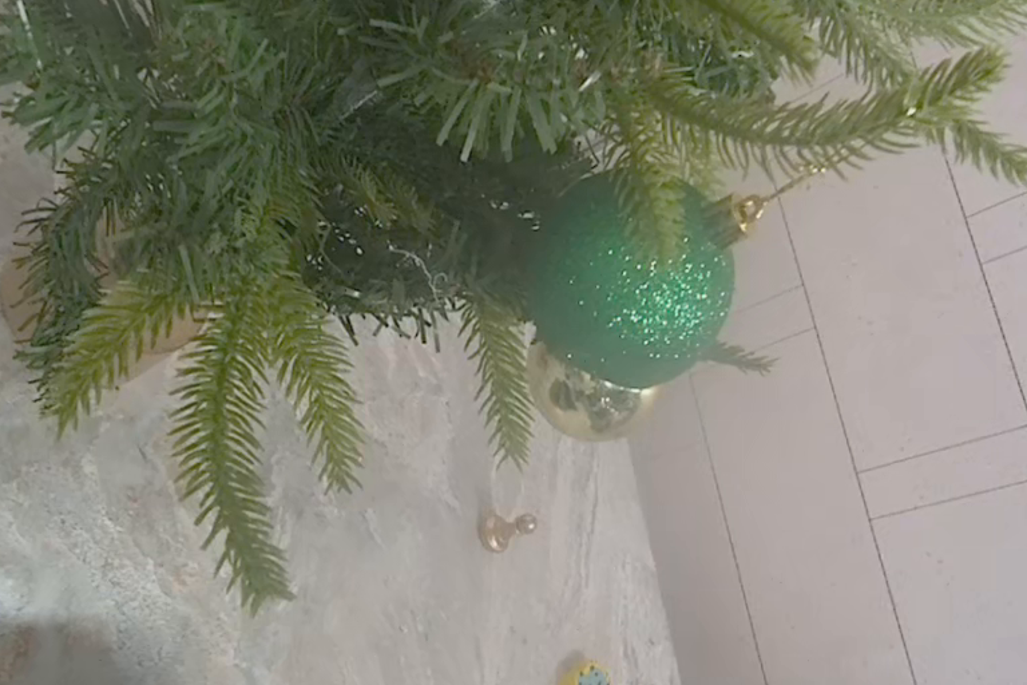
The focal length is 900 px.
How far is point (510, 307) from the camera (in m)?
0.291
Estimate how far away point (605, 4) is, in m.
0.248
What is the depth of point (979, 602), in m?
0.687
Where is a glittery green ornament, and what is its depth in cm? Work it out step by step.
Location: (627, 313)
Opposite edges: (531, 274), (732, 293)
Span in the image = √((732 - 531)² + (293 - 274)²) = 202 px
True span ≈ 5.5 cm
Distance = focal length × true span / span in the image = 900 × 5.5 / 202 = 24.5 cm
